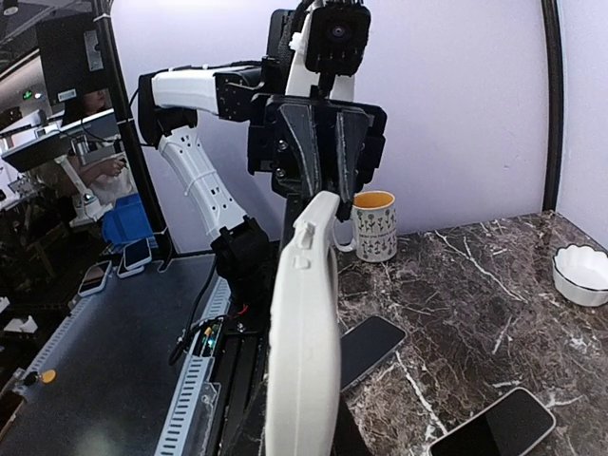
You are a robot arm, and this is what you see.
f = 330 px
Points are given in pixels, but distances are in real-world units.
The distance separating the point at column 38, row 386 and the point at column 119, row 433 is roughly 24 cm.
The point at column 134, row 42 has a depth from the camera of 57 cm.
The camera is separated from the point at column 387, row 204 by 57 cm.
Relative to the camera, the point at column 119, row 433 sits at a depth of 34 cm.
